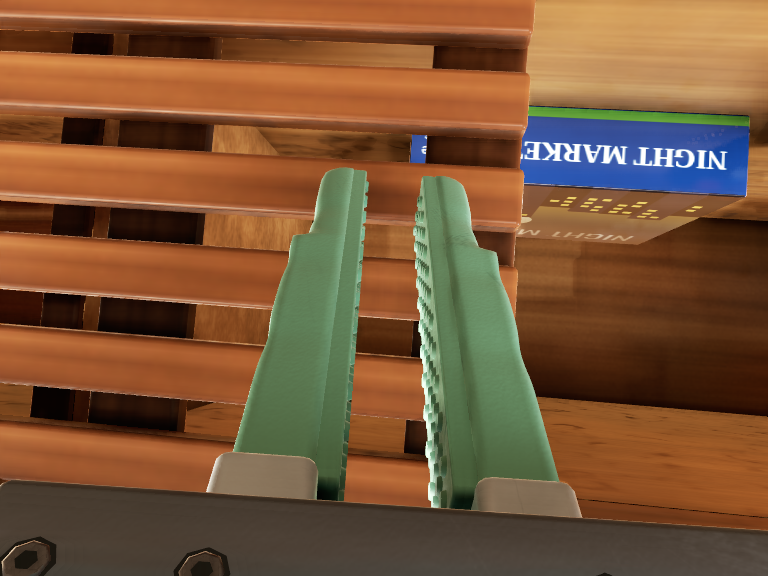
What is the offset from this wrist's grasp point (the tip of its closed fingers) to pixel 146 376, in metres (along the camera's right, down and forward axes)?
(-0.074, 0.050, 0.023)

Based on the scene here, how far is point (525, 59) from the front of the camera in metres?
0.200

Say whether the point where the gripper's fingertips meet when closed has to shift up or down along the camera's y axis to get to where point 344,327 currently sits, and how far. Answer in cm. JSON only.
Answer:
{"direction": "down", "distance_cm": 2.9}

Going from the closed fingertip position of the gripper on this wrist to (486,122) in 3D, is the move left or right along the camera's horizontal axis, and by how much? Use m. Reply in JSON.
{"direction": "right", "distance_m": 0.028}

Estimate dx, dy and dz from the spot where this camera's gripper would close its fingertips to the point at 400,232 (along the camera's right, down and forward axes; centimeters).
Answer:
(1.6, -3.8, 52.0)

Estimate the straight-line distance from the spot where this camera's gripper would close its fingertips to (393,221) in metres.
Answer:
0.023

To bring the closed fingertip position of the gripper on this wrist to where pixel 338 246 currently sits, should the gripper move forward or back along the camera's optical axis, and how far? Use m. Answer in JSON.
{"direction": "back", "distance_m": 0.041}

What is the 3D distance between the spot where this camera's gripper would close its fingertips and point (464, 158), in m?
0.043

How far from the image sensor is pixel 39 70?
0.200 m

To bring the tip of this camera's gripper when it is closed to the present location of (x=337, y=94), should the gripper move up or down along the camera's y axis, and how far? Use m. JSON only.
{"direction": "up", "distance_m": 0.036}

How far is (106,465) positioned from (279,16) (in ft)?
0.480

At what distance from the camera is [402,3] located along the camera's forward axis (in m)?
0.191

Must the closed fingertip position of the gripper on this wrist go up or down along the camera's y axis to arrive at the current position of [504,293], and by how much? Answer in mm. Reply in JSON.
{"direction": "down", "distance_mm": 24}

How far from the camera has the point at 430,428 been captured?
0.100 meters

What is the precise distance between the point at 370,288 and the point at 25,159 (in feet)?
0.383

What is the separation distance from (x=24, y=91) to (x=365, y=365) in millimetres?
139

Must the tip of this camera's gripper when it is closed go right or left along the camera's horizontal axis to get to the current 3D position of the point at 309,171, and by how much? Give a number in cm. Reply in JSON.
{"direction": "left", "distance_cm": 2.5}

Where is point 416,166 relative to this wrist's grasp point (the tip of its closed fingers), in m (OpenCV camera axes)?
(0.008, -0.013, 0.021)

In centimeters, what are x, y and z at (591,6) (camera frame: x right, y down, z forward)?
(8.8, -11.9, 26.6)

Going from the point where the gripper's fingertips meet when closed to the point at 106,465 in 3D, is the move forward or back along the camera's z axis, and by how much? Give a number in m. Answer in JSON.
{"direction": "forward", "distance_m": 0.022}
